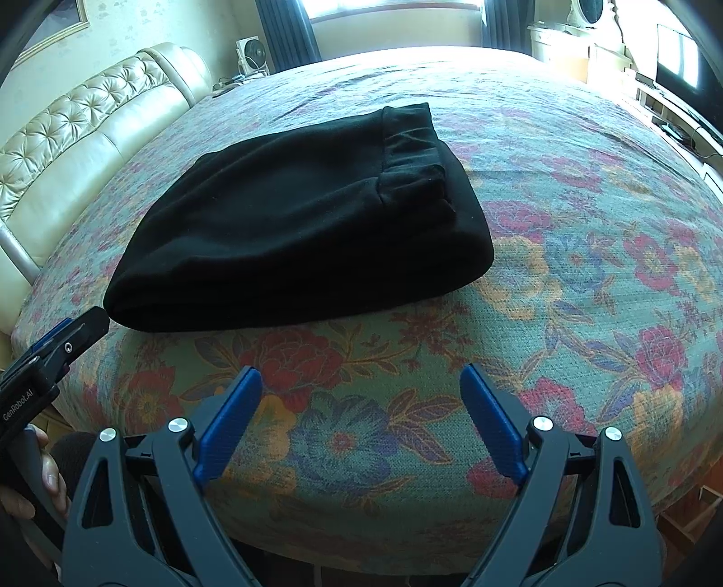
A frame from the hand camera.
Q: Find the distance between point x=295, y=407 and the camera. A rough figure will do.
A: 5in
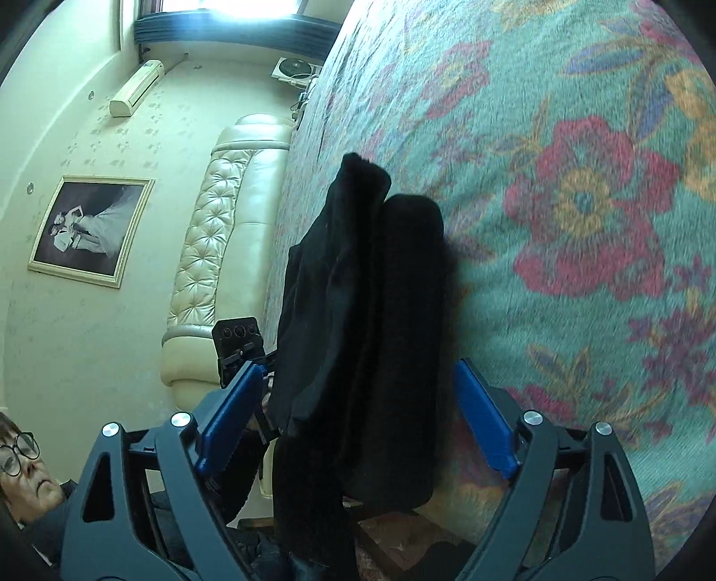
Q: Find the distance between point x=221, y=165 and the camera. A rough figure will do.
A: 62in
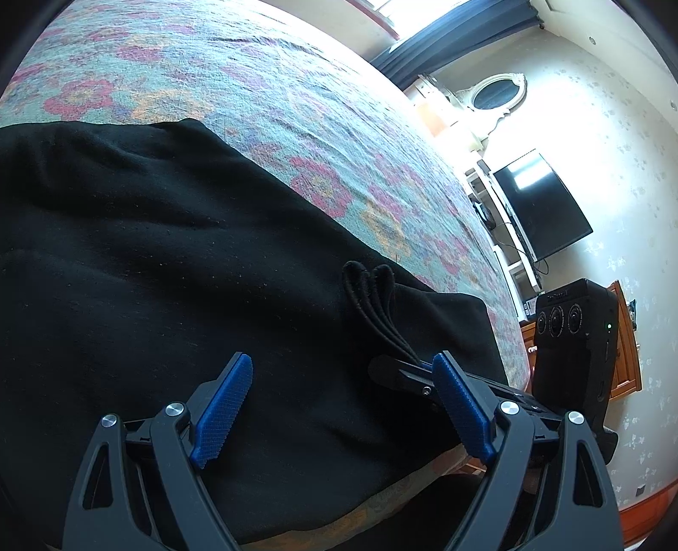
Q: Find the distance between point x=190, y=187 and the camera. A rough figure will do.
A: 5in
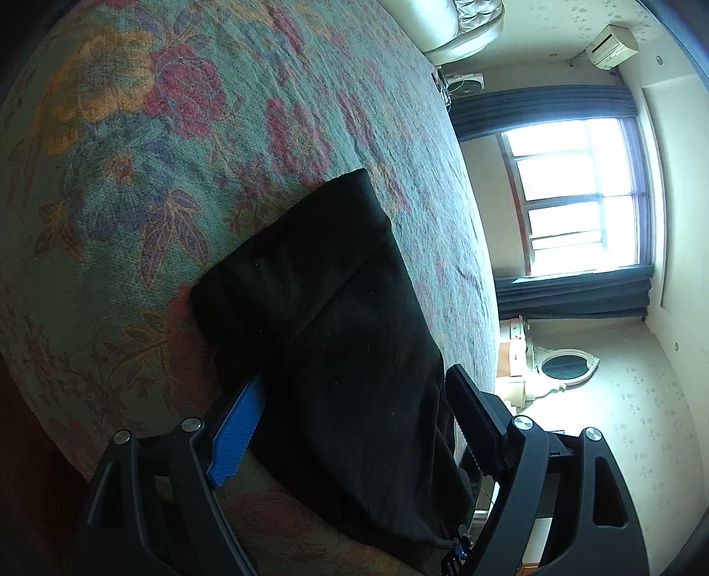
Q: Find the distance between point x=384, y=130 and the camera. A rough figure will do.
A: 13in
